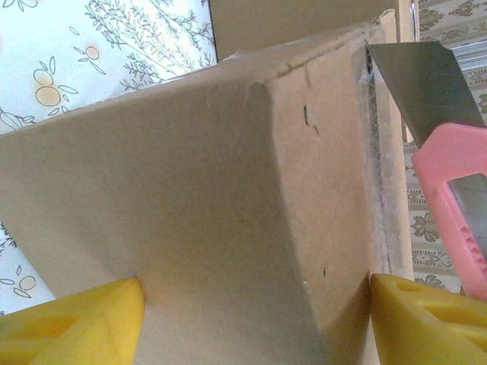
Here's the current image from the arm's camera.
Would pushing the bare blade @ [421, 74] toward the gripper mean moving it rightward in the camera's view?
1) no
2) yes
1) no
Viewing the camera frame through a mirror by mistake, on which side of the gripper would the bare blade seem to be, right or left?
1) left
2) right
1) left
